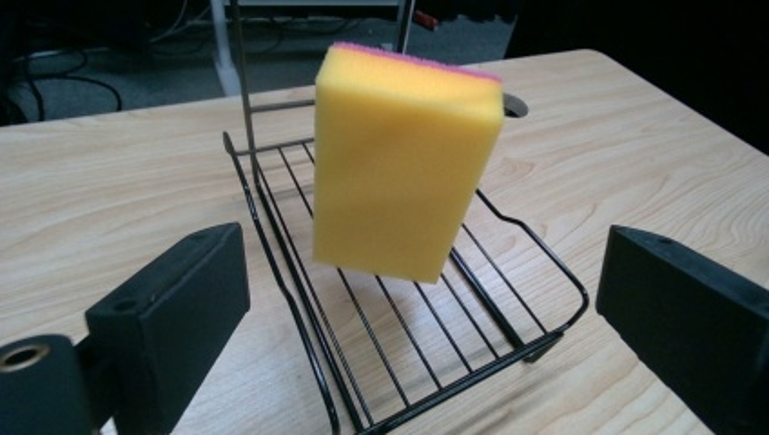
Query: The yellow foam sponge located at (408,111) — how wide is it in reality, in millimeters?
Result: Somewhere near 65 millimeters.
